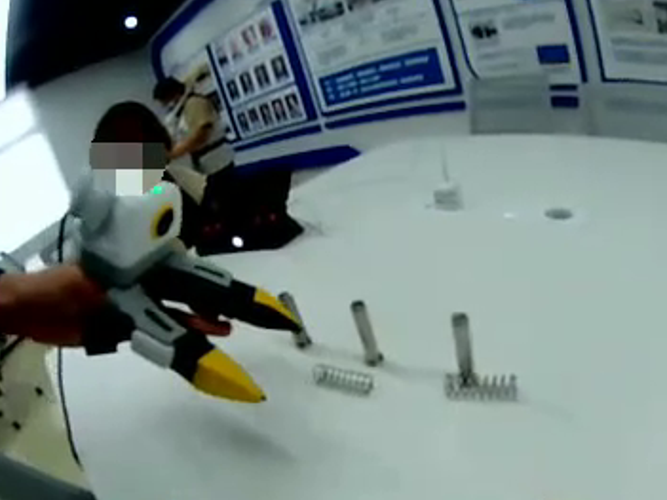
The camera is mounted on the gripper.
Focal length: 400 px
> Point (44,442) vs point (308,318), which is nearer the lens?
point (308,318)
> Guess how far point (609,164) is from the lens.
about 25.0 inches
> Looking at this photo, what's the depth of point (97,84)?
about 146.2 inches
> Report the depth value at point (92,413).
about 14.8 inches
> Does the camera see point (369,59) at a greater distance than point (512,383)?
yes
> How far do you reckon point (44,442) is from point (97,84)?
about 148.2 inches
